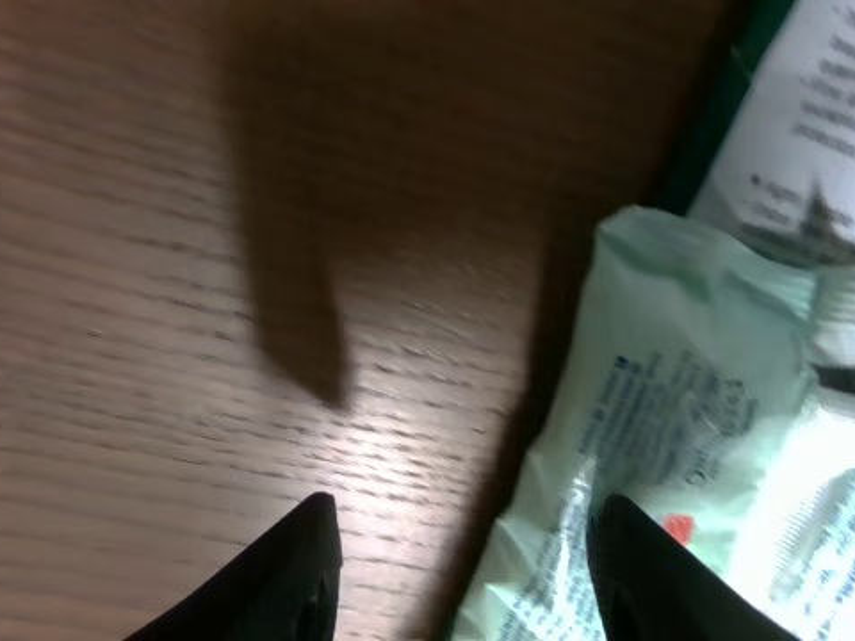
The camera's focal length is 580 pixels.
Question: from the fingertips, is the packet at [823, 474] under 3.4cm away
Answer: No

